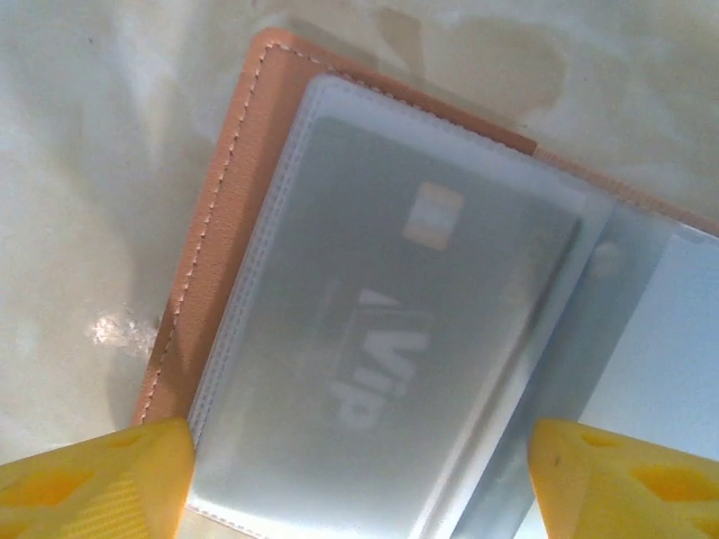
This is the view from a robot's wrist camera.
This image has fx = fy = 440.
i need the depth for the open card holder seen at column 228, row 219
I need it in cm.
Around 9.1 centimeters.
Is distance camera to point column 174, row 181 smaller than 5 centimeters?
No.
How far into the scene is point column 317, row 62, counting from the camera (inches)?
Around 3.4 inches.
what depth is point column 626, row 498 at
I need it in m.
Around 0.062 meters.
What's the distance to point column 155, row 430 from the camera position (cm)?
Around 8.2 centimeters.
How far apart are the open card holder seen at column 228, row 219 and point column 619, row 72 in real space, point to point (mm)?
Around 85 millimeters.
